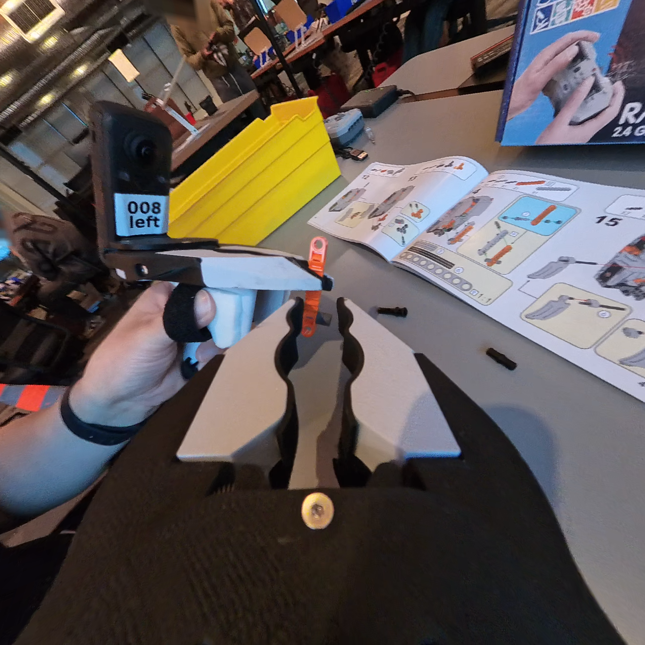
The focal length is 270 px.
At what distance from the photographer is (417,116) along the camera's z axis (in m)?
0.407

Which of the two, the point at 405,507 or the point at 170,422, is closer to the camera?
the point at 405,507

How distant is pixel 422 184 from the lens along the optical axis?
0.270m

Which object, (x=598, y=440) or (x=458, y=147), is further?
(x=458, y=147)

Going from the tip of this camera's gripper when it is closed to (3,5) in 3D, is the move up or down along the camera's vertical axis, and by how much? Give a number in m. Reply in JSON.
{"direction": "up", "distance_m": 4.210}

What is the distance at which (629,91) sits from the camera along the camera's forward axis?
0.163 metres

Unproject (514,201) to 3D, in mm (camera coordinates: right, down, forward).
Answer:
(150, -94, 211)

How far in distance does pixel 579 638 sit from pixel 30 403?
153.1 centimetres

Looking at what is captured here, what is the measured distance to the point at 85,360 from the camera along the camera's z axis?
248.4cm

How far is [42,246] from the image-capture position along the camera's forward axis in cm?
242.9

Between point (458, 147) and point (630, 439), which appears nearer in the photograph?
point (630, 439)

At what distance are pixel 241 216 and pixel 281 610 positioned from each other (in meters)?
0.413

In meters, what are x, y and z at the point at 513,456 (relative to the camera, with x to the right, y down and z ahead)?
(0.044, 0.031, 0.063)

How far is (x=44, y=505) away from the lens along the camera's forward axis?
259 mm

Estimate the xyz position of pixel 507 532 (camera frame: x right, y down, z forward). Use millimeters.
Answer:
(35, 39, 51)

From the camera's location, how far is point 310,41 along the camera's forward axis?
2.545m

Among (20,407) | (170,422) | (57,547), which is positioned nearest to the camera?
(170,422)

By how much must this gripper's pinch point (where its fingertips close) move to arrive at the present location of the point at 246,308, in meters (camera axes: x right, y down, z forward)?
(-0.042, 0.005, 0.004)

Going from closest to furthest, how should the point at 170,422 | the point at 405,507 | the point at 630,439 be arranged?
the point at 405,507 < the point at 170,422 < the point at 630,439

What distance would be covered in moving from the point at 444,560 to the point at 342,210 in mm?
359

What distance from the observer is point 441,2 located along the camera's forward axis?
66.91 inches

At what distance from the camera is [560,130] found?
7.76 inches

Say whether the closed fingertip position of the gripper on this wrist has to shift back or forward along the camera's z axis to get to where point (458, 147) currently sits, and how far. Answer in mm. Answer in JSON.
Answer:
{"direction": "forward", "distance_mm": 153}

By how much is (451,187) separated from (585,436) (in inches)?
8.60

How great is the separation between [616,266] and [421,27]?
2.701 m

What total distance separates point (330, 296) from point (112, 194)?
0.594ft

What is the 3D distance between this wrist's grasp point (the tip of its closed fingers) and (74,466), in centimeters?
27.8
